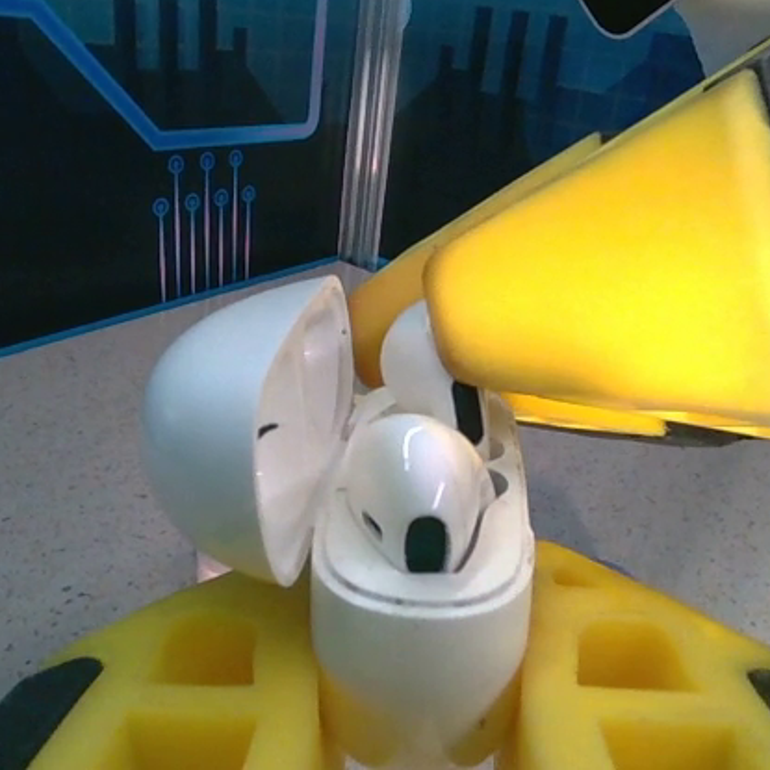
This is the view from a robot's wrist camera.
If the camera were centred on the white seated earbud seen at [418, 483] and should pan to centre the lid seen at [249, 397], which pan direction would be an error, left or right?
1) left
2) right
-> 2
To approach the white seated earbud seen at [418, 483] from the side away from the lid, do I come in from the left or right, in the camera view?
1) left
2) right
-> 2
